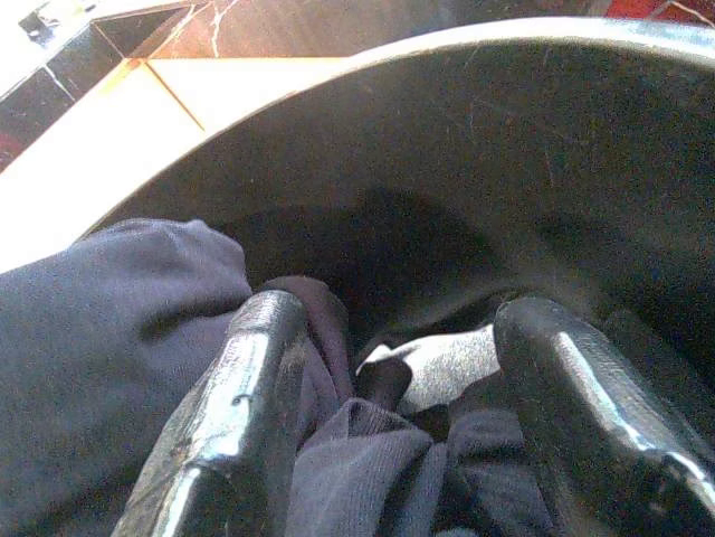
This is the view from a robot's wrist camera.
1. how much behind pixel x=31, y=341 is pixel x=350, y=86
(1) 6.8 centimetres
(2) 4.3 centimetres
1
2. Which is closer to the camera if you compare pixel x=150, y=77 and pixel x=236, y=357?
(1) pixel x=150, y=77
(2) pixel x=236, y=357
2
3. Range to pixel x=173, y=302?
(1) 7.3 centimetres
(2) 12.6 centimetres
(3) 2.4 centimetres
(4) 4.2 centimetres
2
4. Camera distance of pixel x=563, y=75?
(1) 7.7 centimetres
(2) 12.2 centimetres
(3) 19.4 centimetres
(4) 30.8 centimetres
2
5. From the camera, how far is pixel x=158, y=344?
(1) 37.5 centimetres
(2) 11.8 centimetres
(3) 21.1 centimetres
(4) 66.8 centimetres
2
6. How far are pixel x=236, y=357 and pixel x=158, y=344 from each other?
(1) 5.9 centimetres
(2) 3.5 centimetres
1
